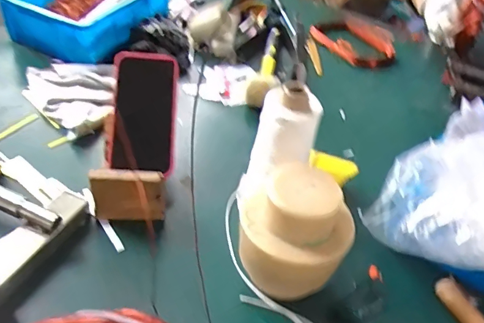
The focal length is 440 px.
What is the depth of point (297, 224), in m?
0.405
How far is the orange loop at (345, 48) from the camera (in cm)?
93.6
